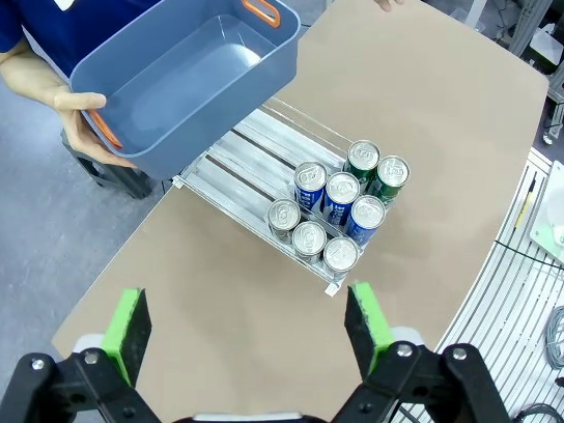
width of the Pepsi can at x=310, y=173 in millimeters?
44 millimetres

